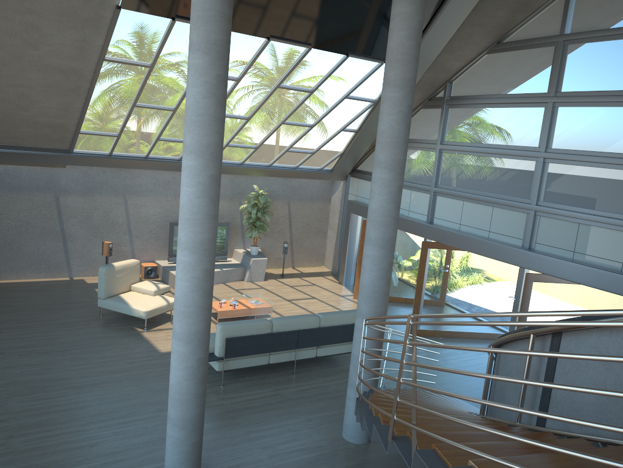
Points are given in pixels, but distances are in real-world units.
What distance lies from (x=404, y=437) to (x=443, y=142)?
8669mm

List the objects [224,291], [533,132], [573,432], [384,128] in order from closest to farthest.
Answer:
[573,432], [384,128], [533,132], [224,291]

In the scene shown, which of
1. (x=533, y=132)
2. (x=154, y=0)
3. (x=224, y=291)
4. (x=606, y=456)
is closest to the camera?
(x=606, y=456)

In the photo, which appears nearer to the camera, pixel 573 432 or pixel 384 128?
pixel 573 432

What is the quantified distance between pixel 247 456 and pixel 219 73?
4307mm

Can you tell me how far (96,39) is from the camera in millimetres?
7948

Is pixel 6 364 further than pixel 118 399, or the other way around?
pixel 6 364

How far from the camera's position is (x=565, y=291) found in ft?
28.9

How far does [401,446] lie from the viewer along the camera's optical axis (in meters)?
3.14

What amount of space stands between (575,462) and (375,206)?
4.03 meters

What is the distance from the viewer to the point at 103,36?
7.90 metres

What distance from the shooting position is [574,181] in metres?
8.51

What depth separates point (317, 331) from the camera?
8763 millimetres

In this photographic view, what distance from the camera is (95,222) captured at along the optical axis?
1280 cm

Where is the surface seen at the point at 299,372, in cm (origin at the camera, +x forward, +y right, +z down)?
(877, -19, 225)

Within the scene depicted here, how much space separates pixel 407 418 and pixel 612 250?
5.67 meters

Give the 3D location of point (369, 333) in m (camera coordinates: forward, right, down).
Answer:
(6.59, 0.71, 1.22)

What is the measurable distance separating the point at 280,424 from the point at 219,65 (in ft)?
15.1

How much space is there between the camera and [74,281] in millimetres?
12449

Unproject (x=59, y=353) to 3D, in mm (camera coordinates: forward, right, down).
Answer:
(8587, -4004, 1903)

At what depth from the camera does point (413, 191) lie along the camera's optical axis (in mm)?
11956

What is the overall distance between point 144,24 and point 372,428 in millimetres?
6522

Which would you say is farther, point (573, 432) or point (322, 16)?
point (322, 16)
